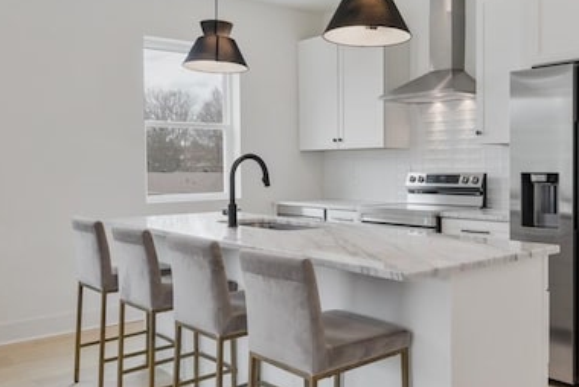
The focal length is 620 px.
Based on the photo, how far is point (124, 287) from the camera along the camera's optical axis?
3.13 m

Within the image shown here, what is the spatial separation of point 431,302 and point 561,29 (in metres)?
2.12

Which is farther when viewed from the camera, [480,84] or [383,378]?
[480,84]

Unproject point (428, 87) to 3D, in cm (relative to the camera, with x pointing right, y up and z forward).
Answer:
(104, 79, 451)

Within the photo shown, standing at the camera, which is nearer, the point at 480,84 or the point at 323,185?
the point at 480,84

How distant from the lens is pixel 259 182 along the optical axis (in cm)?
575

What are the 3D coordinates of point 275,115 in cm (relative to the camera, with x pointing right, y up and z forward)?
(-13, 73, 577)

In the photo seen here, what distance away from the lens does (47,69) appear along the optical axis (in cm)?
454

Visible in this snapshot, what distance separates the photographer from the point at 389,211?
4.59 meters

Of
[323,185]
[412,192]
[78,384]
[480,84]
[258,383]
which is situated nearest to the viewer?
[258,383]

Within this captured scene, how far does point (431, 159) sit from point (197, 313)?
3.08m

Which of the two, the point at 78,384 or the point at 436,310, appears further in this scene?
the point at 78,384

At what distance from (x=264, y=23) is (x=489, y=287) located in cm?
407

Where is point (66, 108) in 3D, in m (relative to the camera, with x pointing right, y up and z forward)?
(-1.60, 0.62, 4.64)

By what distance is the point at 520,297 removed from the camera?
2278 mm

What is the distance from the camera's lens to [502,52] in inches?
161

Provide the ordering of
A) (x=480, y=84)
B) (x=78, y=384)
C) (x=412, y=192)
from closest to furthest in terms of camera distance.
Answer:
(x=78, y=384), (x=480, y=84), (x=412, y=192)

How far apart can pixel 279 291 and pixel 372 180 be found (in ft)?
12.1

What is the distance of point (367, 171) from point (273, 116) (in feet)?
3.33

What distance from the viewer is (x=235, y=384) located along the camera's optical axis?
3045mm

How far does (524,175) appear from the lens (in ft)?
11.2

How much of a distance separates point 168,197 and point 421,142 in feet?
7.09

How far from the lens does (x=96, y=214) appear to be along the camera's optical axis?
481 cm
